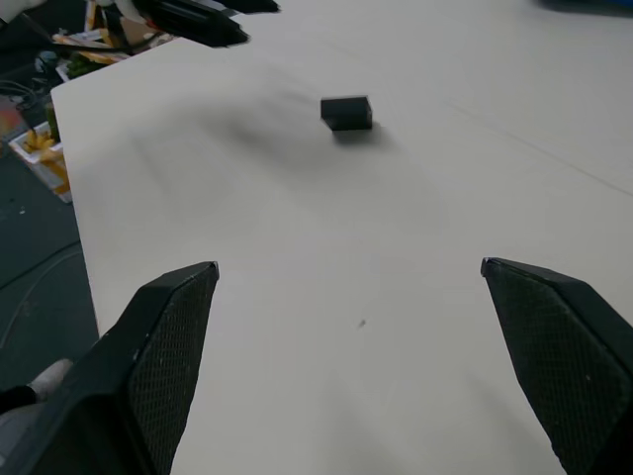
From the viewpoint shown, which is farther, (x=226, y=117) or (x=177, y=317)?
(x=226, y=117)

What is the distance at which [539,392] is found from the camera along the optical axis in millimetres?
77

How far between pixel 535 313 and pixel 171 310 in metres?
0.072

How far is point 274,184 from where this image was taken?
1.168 ft

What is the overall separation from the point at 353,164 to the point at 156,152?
0.217 m

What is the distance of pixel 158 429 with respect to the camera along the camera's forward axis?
64 millimetres

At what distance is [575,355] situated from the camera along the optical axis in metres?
0.067

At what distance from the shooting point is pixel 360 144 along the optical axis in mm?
374

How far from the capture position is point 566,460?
0.227 feet

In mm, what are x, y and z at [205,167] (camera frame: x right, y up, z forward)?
(-106, 69, 390)

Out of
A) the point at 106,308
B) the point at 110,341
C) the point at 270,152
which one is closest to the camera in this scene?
the point at 110,341

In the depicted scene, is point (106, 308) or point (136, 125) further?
point (136, 125)

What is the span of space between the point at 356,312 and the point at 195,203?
190 mm

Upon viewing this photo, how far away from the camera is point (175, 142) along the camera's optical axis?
0.430 metres

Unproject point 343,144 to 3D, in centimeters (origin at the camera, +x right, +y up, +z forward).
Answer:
(3.1, 8.9, 37.8)

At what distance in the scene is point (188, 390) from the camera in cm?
7.8

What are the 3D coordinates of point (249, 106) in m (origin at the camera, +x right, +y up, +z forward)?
(-0.072, 0.152, 0.454)

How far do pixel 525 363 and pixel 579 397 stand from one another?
0.67 inches

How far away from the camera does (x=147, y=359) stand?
61mm

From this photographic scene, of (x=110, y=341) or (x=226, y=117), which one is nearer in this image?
(x=110, y=341)

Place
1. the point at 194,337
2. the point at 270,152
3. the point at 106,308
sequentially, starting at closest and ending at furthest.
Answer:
the point at 194,337 → the point at 106,308 → the point at 270,152

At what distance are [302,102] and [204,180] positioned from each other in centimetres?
14.8

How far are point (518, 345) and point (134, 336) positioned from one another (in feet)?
0.257
